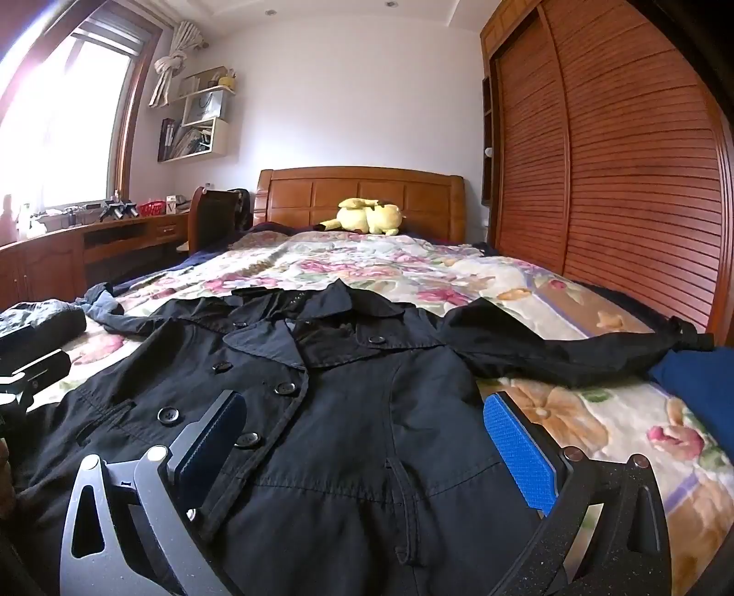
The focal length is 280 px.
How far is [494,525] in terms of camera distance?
0.140 m

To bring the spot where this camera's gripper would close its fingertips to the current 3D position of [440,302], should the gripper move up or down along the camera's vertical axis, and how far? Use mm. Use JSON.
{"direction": "up", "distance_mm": 59}

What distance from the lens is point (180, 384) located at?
0.262 m

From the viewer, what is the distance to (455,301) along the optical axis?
0.658 m

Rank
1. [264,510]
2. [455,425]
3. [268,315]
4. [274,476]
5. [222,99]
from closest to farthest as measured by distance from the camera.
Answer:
1. [264,510]
2. [274,476]
3. [455,425]
4. [268,315]
5. [222,99]

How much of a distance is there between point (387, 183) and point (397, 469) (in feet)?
6.132

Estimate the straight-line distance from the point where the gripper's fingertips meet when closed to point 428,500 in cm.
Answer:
11.4

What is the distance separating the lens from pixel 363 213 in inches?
62.94

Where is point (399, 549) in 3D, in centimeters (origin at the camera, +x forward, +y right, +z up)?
(13.3, 2.1, -14.7)

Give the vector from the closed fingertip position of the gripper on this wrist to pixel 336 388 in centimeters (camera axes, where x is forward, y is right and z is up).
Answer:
(18.2, -3.3, -4.7)

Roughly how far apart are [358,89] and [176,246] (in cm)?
167.7

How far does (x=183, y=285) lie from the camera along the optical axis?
27.11 inches

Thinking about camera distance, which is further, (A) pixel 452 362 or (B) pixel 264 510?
(A) pixel 452 362

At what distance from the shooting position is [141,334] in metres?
0.322

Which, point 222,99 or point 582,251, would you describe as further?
point 222,99

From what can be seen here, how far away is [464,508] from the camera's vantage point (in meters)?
0.159

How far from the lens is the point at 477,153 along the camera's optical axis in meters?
1.752

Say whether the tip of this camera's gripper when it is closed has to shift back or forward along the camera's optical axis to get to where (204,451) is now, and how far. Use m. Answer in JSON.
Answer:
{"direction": "back", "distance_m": 0.056}

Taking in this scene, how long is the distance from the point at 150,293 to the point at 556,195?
1423mm

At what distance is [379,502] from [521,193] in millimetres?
1483

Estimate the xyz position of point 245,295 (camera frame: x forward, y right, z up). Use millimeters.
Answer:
(539, -238, 34)

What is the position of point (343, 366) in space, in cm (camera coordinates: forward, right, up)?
(36.1, -2.7, -6.8)

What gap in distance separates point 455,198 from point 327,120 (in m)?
1.067

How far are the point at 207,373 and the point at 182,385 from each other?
0.036m

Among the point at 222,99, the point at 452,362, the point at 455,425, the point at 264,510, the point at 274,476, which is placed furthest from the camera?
the point at 222,99

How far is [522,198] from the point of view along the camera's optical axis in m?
1.191

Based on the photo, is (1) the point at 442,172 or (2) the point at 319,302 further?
(1) the point at 442,172
